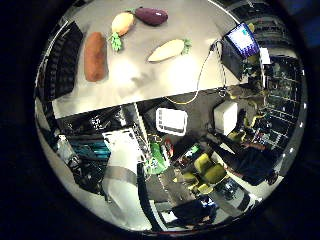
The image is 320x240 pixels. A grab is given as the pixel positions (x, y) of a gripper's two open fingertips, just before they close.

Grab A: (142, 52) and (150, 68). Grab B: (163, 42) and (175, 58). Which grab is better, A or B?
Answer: B

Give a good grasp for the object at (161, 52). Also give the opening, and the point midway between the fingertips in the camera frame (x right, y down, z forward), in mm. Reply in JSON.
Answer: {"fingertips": [[161, 43], [172, 59]], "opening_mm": 83, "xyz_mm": [-12, -202, 277]}

